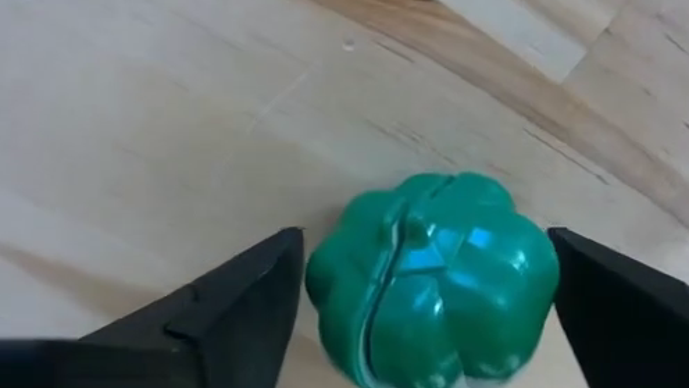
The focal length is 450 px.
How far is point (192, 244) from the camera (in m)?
0.112
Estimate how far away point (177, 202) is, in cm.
10.7
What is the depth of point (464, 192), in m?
0.087
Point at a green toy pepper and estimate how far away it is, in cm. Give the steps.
Location: (434, 283)
Edges: (346, 375), (515, 206)
Span in pixels = √((515 − 346)² + (375 − 206)²) = 239 px
Physical span ≈ 4.5 cm
Depth = focal length × physical span / span in pixels = 450 × 4.5 / 239 = 8.5 cm
